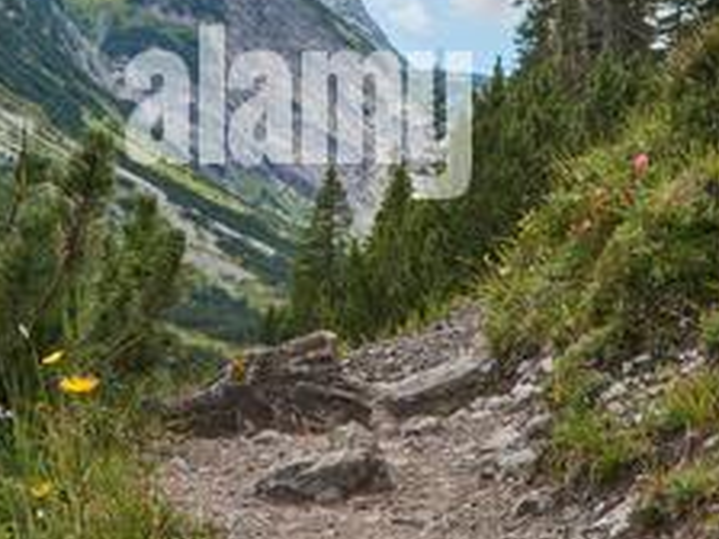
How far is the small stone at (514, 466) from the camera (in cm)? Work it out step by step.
Opposite edges: (495, 462), (537, 462)
Actual size ≈ 26.1 cm
Size in the image = 537 − 495 = 42 px
Focal length ≈ 1180 px
Depth = focal length × actual size ÷ size in the image = 1180 × 26.1 ÷ 42 = 733.3 cm
